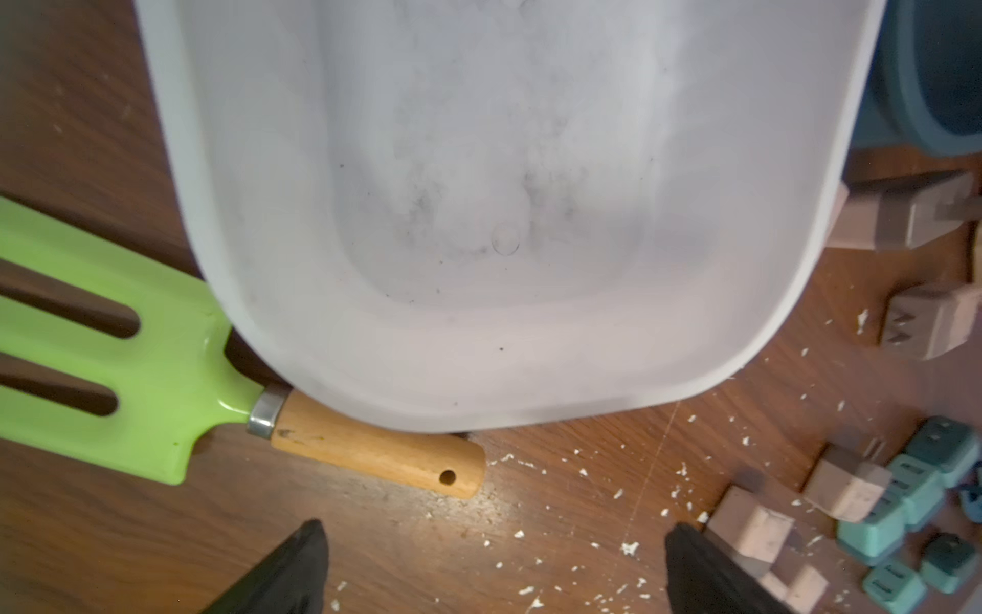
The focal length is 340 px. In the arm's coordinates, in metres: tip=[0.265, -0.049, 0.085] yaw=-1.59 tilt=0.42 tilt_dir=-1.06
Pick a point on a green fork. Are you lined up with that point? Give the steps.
Green fork: at (133, 344)
Going straight down, the gripper lands at: (452, 432)
Error right in the image ≈ -0.096 m
Error up in the image ≈ 0.039 m
Image right, in the arm's axes = (cos(yaw), sin(yaw)) = (cos(-1.59), sin(-1.59)) = (-0.019, -1.000)
Image up, in the arm's axes = (-sin(yaw), cos(yaw)) = (1.000, -0.019)
Move = error right × image right + error up × image up = -0.096 × (-0.019, -1.000) + 0.039 × (1.000, -0.019) = (0.041, 0.095) m
New position = tip + move = (0.265, -0.049) + (0.041, 0.095) = (0.306, 0.046) m
Length of the move = √(0.041² + 0.095²) = 0.103 m
Lined up (within 0.02 m)? 0.103 ≥ 0.02, so no
